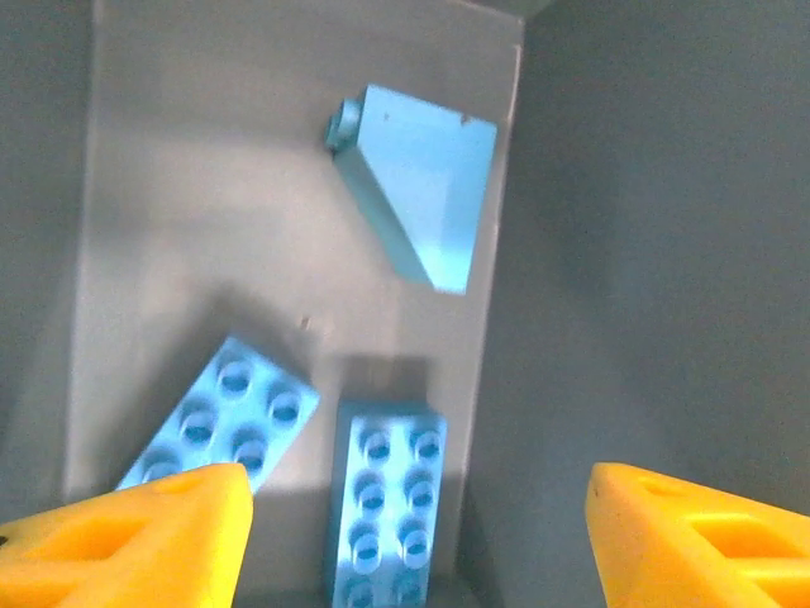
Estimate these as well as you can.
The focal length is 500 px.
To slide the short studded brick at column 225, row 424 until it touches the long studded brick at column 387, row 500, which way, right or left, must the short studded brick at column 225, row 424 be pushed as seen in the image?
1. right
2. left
1

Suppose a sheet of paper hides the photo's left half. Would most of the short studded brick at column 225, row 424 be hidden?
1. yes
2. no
1

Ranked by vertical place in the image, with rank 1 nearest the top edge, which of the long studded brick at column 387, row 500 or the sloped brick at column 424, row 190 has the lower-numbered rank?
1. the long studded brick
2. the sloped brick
2

